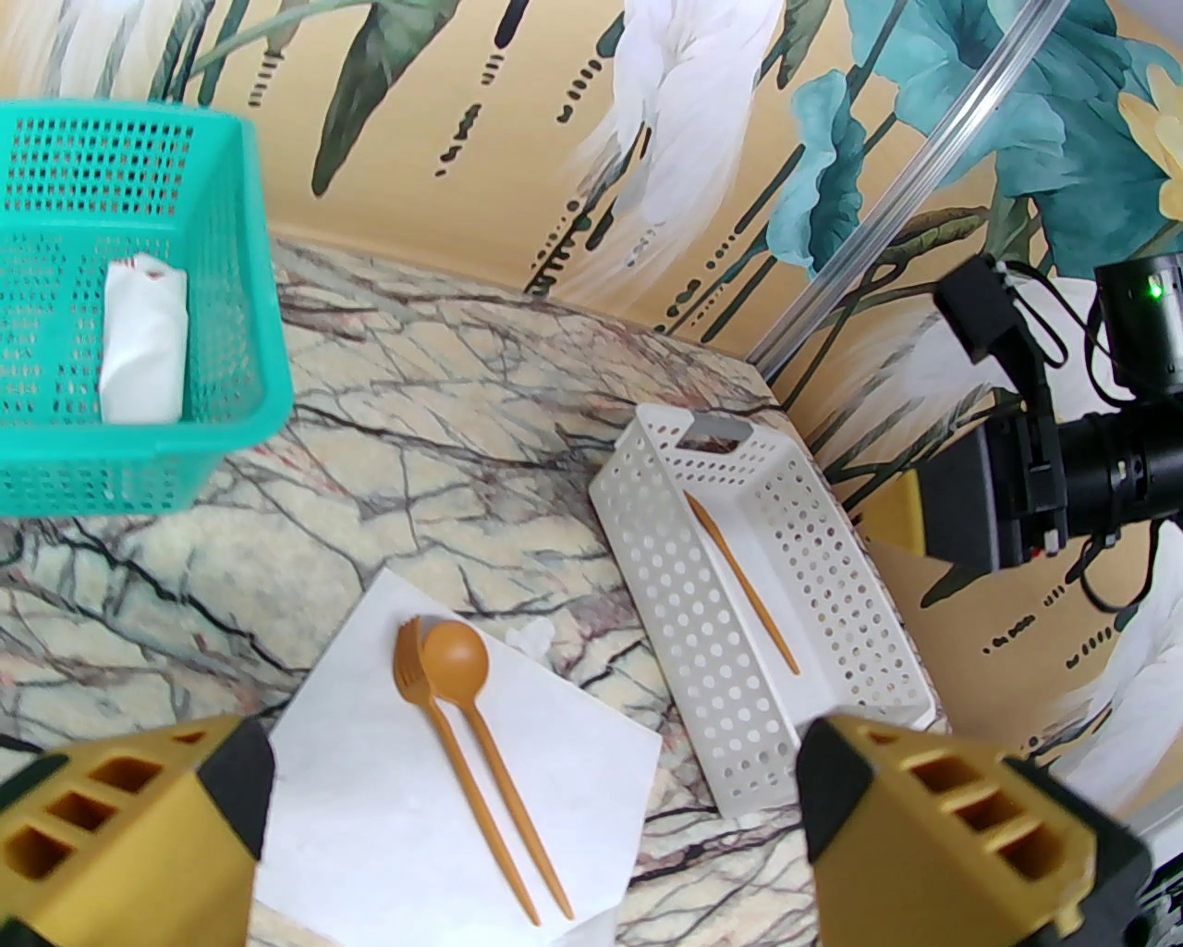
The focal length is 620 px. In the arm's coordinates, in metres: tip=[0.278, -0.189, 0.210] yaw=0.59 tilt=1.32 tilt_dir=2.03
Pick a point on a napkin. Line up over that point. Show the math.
Napkin: at (369, 795)
Going straight down, the gripper lands at: (304, 859)
Offset right in the picture ≈ 0.028 m
Offset up in the picture ≈ 0.038 m
Picture right, in the arm's axes = (cos(yaw), sin(yaw)) = (cos(0.59), sin(0.59)) = (0.831, 0.556)
Picture up, in the arm's axes = (-sin(yaw), cos(yaw)) = (-0.556, 0.831)
Move = offset right · picture right + offset up · picture up = 0.028 · (0.831, 0.556) + 0.038 · (-0.556, 0.831) = (0.002, 0.047) m
Target = tip + move = (0.278, -0.189) + (0.002, 0.047) = (0.280, -0.142) m
Distance to move = √(0.002² + 0.047²) = 0.047 m
Already lined up (within 0.02 m)? 0.047 ≥ 0.02, so no
